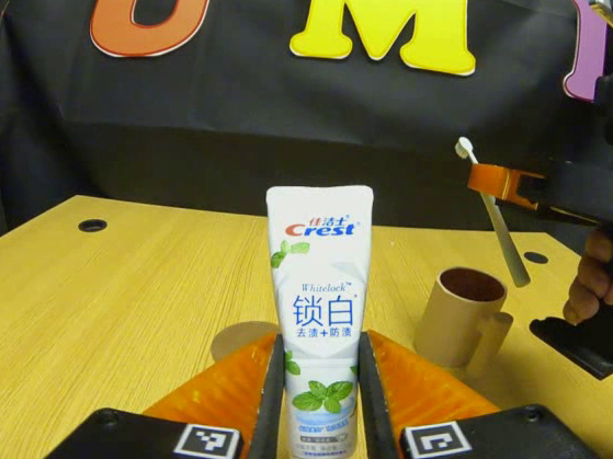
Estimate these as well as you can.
estimated depth of the white toothpaste tube seen at 320,286	126 mm
the wooden table seen at 65,308 camera range	334 mm
farther from lens, the tan cup seen at 457,319 or the spot at pixel 303,211	the tan cup seen at 457,319
camera range to the spot at pixel 340,318	128 mm
the spot at pixel 207,187 distance from lens	643 mm
more distant: the spot at pixel 77,352 or the spot at pixel 422,80	the spot at pixel 422,80
the spot at pixel 328,283 depth estimate	126 mm
the spot at pixel 207,187–the tan cup seen at 457,319 distance	513 mm
